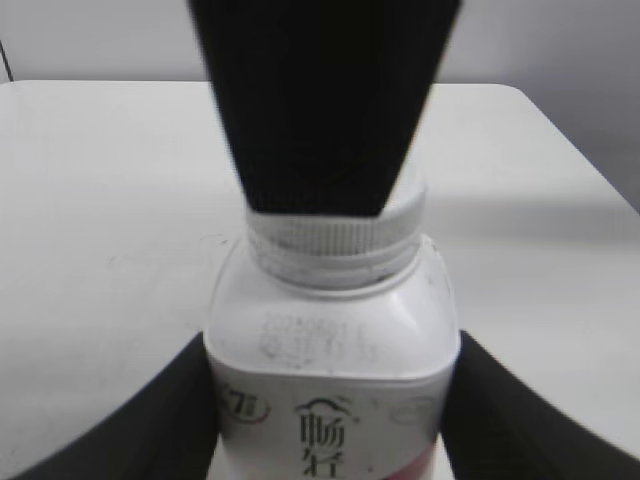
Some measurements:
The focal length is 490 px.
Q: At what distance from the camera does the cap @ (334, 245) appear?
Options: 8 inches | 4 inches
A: 4 inches
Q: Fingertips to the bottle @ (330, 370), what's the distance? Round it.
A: 1 inch
